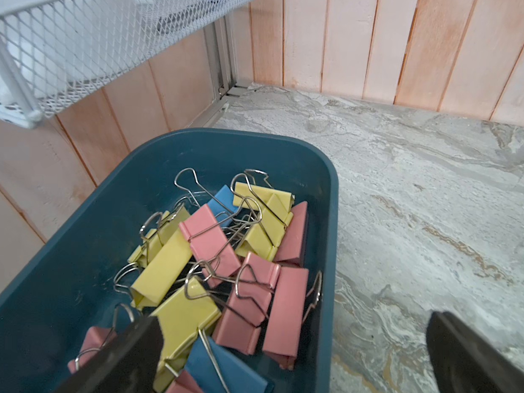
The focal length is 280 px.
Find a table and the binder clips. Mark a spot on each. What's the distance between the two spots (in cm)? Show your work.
Table: at (510, 233), depth ≈ 24.8 cm
Binder clips: at (202, 242), depth ≈ 20.9 cm
Difference across the image ≈ 25.7 cm
Depth difference = 24.8 − 20.9 = 3.9 cm
Total distance = √(difference across the image² + depth difference²) = √(25.7² + 3.9²) = 26.0 cm
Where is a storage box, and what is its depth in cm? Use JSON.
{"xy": [27, 320], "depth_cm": 15.4}
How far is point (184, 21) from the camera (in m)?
0.22
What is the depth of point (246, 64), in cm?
46.9
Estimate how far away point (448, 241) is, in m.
0.24
